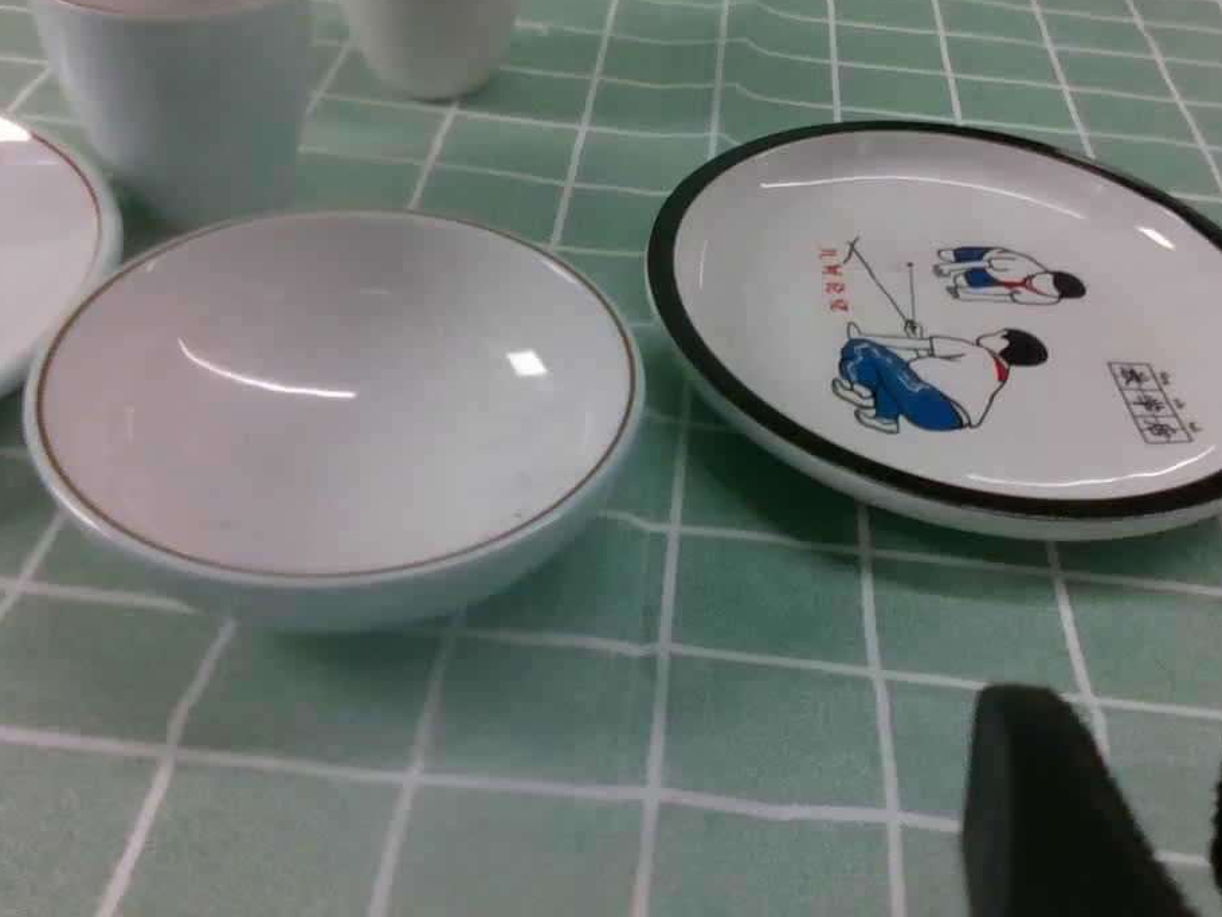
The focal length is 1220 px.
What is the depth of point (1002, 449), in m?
0.348
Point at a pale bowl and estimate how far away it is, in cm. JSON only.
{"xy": [335, 407], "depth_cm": 30.9}
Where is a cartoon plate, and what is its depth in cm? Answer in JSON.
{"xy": [984, 325], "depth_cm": 39.4}
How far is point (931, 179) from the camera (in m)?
0.454
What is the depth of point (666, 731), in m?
0.282
